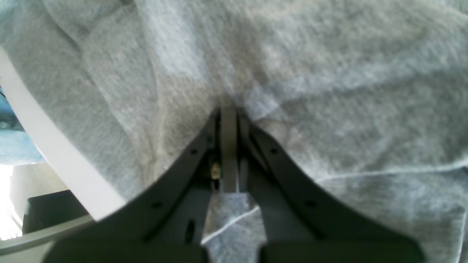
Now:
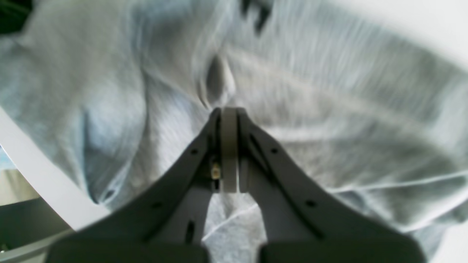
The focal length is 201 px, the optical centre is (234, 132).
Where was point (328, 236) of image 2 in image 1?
on the gripper
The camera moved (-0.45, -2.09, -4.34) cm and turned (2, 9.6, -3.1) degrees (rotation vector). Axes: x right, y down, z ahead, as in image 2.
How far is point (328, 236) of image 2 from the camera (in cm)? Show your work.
Same point in image 1: it moves with the camera, so can't triangulate
Estimated depth ≈ 4.7 cm
